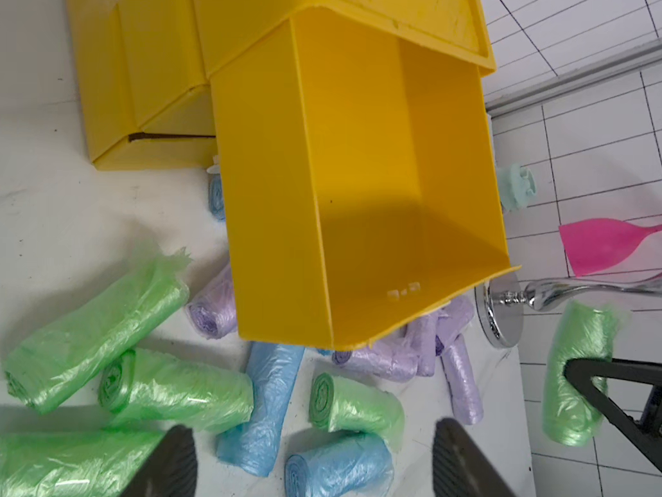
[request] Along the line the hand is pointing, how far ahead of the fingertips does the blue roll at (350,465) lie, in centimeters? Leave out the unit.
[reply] 17.7
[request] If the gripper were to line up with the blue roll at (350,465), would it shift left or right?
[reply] right
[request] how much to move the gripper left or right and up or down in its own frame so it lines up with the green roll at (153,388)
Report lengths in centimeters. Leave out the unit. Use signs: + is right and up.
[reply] [-9.5, -13.9]
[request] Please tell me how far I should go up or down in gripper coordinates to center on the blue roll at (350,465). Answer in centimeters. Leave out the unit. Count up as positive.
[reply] -28.7
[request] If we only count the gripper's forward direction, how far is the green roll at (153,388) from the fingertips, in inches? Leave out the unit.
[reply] 5.1
